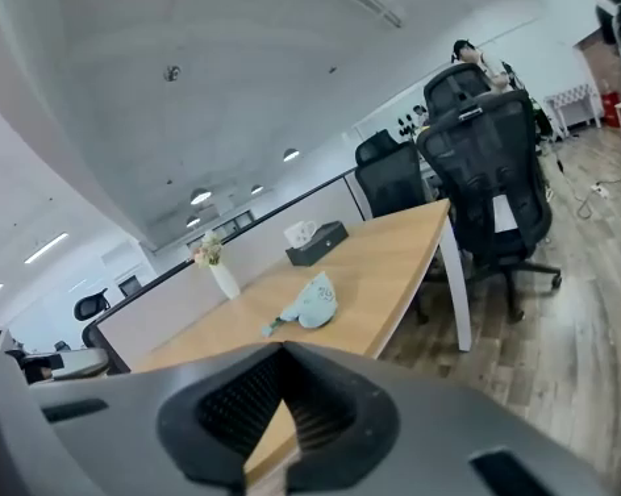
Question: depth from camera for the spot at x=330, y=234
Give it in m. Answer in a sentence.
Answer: The camera's distance to the spot at x=330, y=234 comes out to 0.80 metres.

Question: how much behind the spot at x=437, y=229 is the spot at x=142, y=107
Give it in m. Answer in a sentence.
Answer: Along the viewing axis, the spot at x=142, y=107 lies beyond the spot at x=437, y=229 by 1.35 metres.

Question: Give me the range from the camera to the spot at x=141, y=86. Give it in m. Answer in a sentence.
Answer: From where the picture was taken, the spot at x=141, y=86 is about 1.57 metres away.

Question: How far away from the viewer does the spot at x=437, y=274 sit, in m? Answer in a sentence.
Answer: The camera is separated from the spot at x=437, y=274 by 1.29 metres.

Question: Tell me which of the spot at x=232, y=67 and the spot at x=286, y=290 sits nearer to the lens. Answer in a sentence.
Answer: When the spot at x=232, y=67 and the spot at x=286, y=290 are compared by distance to the camera, the closer is the spot at x=286, y=290.

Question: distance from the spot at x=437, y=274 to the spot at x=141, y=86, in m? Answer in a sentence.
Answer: The estimated distance from the spot at x=141, y=86 to the spot at x=437, y=274 is 3.82 metres.

